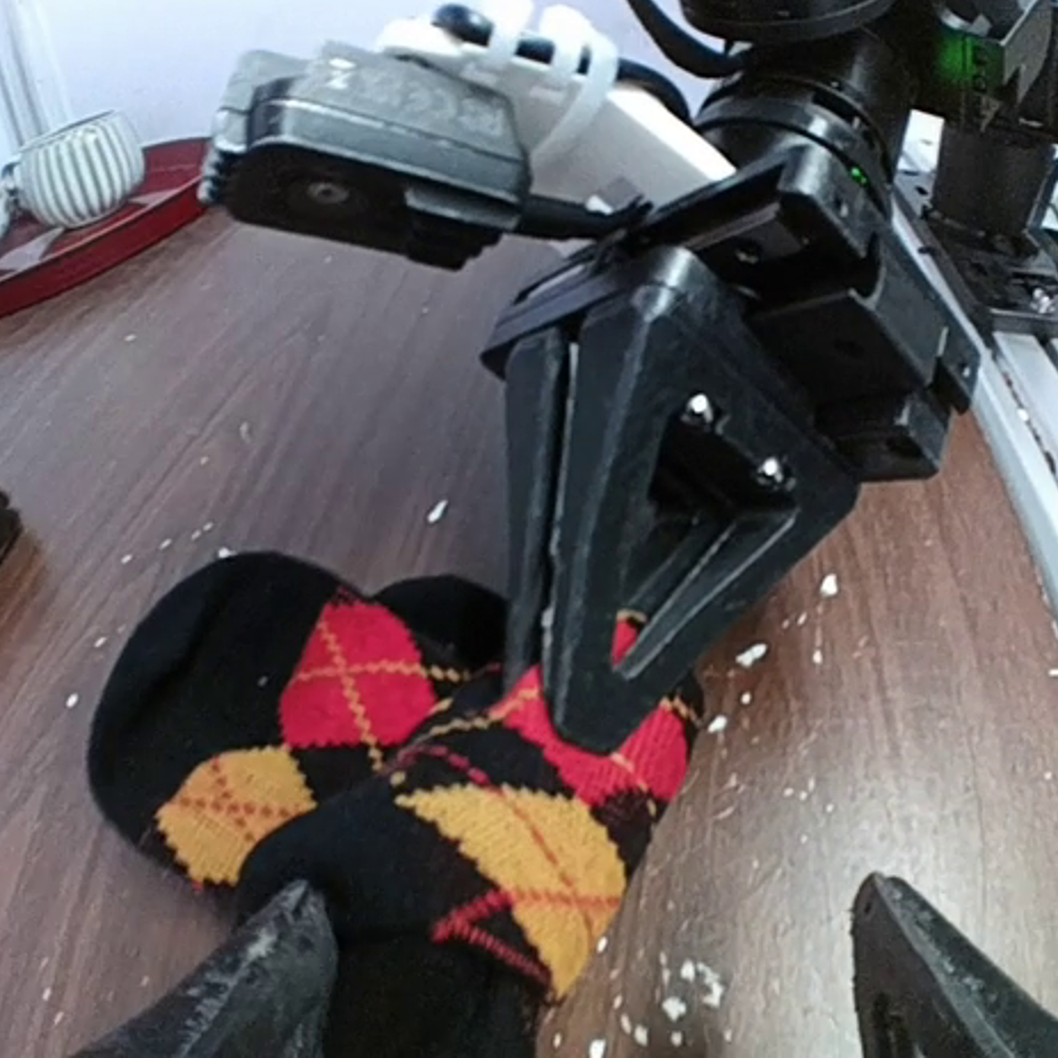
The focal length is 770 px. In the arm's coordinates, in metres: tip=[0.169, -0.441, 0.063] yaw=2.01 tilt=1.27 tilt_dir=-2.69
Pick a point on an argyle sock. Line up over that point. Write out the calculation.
Argyle sock: at (263, 656)
Going straight down, the gripper lands at: (611, 1005)
Offset right in the image ≈ -0.075 m
Offset up in the image ≈ 0.065 m
Image right, in the arm's axes = (cos(yaw), sin(yaw)) = (cos(2.01), sin(2.01)) = (-0.425, 0.905)
Image up, in the arm's axes = (-sin(yaw), cos(yaw)) = (-0.905, -0.425)
Move = offset right × image right + offset up × image up = -0.075 × (-0.425, 0.905) + 0.065 × (-0.905, -0.425) = (-0.027, -0.096) m
New position = tip + move = (0.169, -0.441) + (-0.027, -0.096) = (0.142, -0.537) m
Distance to move = √((-0.027)² + (-0.096)²) = 0.100 m
Already lined up (within 0.02 m)? 0.100 ≥ 0.02, so no
